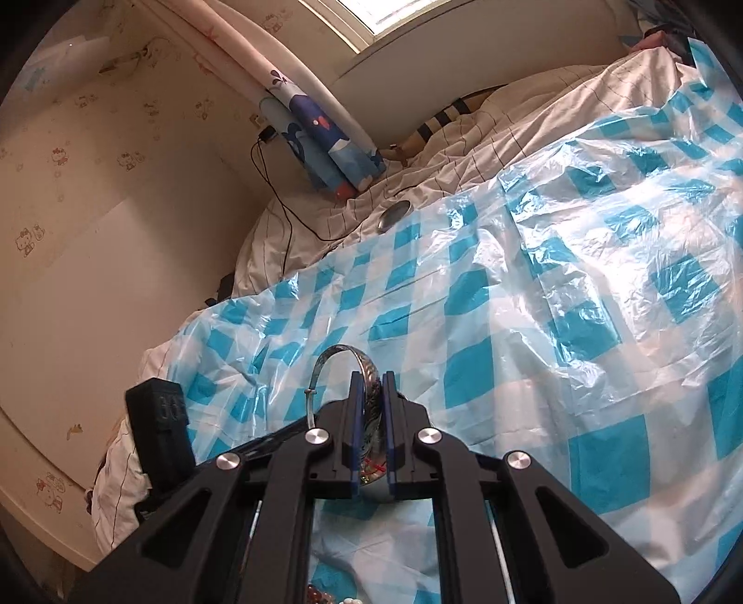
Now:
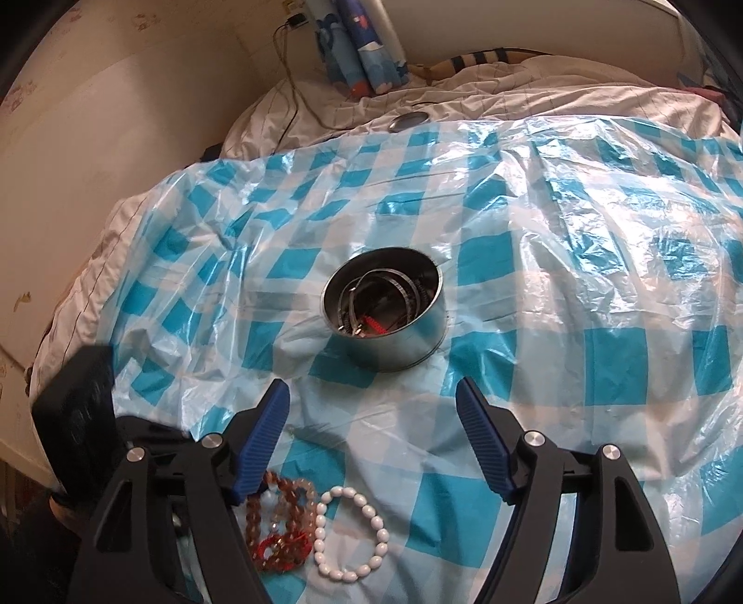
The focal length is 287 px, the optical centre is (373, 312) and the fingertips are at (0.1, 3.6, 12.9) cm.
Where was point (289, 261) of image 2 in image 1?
[302, 402]
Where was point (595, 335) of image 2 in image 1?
[581, 442]
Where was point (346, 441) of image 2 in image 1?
[352, 566]
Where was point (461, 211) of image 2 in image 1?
[445, 321]
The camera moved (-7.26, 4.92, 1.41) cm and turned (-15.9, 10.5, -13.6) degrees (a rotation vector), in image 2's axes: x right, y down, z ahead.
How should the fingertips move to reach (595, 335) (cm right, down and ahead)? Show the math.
Match in image 1: (581, 442)
Lens distortion: too large to triangulate
Estimated depth ≈ 15.9 cm
Right of the camera ≈ 15.9 cm
Down from the camera ≈ 1.7 cm
From the fingertips = (right, down, depth) − fingertips = (15.9, 1.7, 15.9) − (0.1, 3.6, 12.9) = (15.8, -1.9, 3.0) cm
Between the fingers? no
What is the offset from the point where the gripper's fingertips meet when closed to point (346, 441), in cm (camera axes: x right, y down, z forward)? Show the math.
Match in image 1: (352, 566)
Lens distortion: too large to triangulate
Estimated depth ≈ 19.0 cm
Right of the camera ≈ -1.9 cm
Down from the camera ≈ 9.2 cm
From the fingertips = (right, down, depth) − fingertips = (-1.9, 9.2, 19.0) − (0.1, 3.6, 12.9) = (-2.0, 5.6, 6.1) cm
Between the fingers? no
